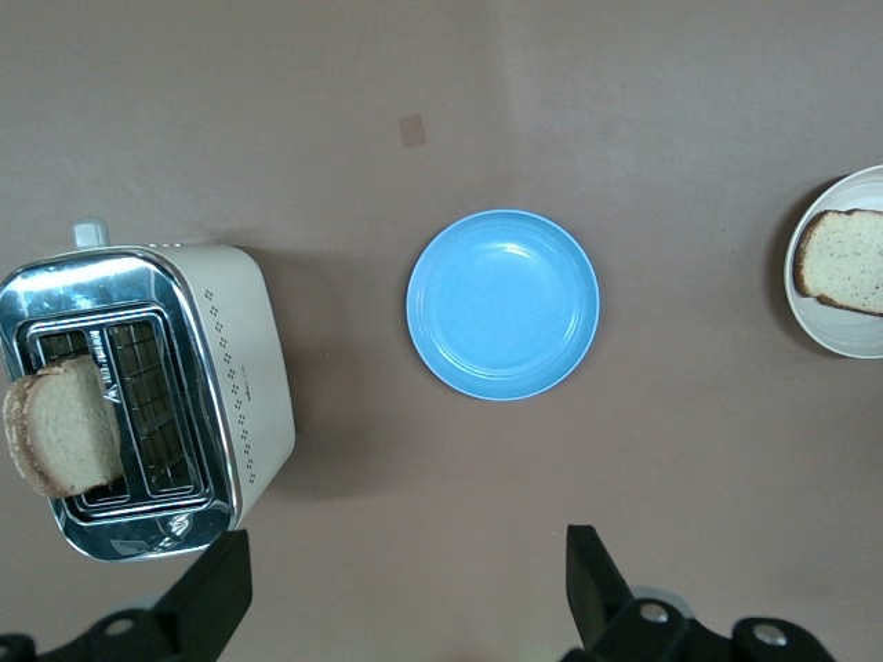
Is the toaster's pixel x-coordinate less than half the image width? Answer in JSON.
Answer: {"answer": "yes"}
Suppose someone pokes the toaster so it slides left in the picture; does it go away from the centre or toward the centre of the frame? Answer in JSON.
Answer: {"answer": "away from the centre"}
